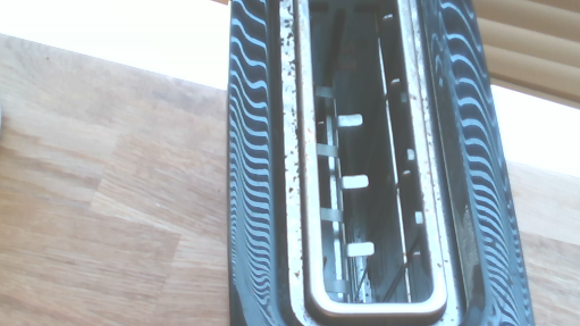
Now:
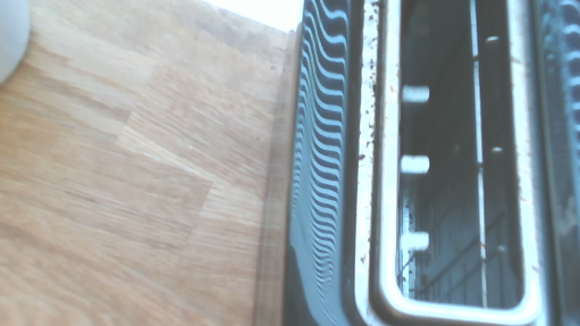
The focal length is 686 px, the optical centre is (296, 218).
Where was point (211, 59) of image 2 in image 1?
[170, 124]
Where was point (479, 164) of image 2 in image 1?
[396, 186]
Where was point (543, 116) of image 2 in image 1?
[438, 140]
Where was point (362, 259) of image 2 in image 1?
[296, 274]
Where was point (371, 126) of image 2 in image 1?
[296, 164]
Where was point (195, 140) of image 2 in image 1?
[162, 197]
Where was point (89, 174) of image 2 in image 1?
[66, 239]
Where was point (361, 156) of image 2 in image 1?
[289, 189]
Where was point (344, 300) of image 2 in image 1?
[282, 309]
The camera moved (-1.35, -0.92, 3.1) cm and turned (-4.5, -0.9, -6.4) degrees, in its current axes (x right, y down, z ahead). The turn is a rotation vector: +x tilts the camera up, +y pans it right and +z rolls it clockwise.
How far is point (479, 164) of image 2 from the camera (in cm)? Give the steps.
Match in image 1: (396, 186)
Lens distortion: small
Without the rotation = (396, 186) rotated by (4.5, 0.9, 6.4) degrees = (414, 144)
Parallax in x = 414 − 479 = -65 px
Pixels from centre = 414 − 296 = 118 px
Depth = (focal length × move right − pixels from centre × move ahead) ÷ parallax = (686 × (-1.35) − 118 × 3.1) ÷ (-65) = (-926.1 − 365.8) ÷ (-65) = -1291.9 ÷ (-65) = 19.9 cm
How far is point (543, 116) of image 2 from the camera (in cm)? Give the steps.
Match in image 1: (438, 140)
Lens distortion: small
Without the rotation = (438, 140) rotated by (4.5, 0.9, 6.4) degrees = (462, 102)
Parallax in x = 462 − 543 = -81 px
Pixels from centre = 462 − 296 = 166 px
Depth = (focal length × move right − pixels from centre × move ahead) ÷ parallax = (686 × (-1.35) − 166 × 3.1) ÷ (-81) = (-926.1 − 514.6) ÷ (-81) = -1440.7 ÷ (-81) = 17.8 cm
